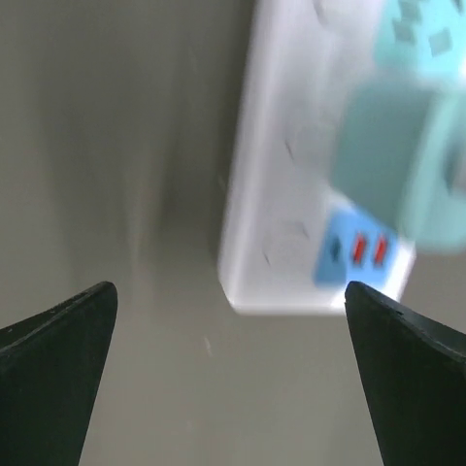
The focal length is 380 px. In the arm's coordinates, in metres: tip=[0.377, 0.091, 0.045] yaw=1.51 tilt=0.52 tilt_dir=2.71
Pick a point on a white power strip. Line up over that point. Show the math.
White power strip: at (285, 184)
Going straight down, the gripper lands at: (229, 282)
Gap right in the picture ≈ 0.020 m
Gap up in the picture ≈ 0.040 m
Picture right, in the arm's axes = (cos(yaw), sin(yaw)) = (cos(1.51), sin(1.51)) = (0.061, 0.998)
Picture up, in the arm's axes = (-sin(yaw), cos(yaw)) = (-0.998, 0.061)
Move = gap right × picture right + gap up × picture up = 0.020 × (0.061, 0.998) + 0.040 × (-0.998, 0.061) = (-0.039, 0.022) m
New position = tip + move = (0.377, 0.091) + (-0.039, 0.022) = (0.338, 0.113) m
Distance to move = √((-0.039)² + 0.022²) = 0.045 m
Lined up to begin with (within 0.02 m)? 0.045 ≥ 0.02, so no
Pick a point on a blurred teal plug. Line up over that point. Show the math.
Blurred teal plug: at (425, 161)
Going straight down, the gripper lands at: (229, 282)
Gap right in the picture ≈ 0.043 m
Gap up in the picture ≈ 0.057 m
Picture right, in the arm's axes = (cos(yaw), sin(yaw)) = (cos(1.51), sin(1.51)) = (0.061, 0.998)
Picture up, in the arm's axes = (-sin(yaw), cos(yaw)) = (-0.998, 0.061)
Move = gap right × picture right + gap up × picture up = 0.043 × (0.061, 0.998) + 0.057 × (-0.998, 0.061) = (-0.054, 0.046) m
New position = tip + move = (0.377, 0.091) + (-0.054, 0.046) = (0.323, 0.137) m
Distance to move = √((-0.054)² + 0.046²) = 0.071 m
Lined up to begin with (within 0.02 m)? 0.071 ≥ 0.02, so no
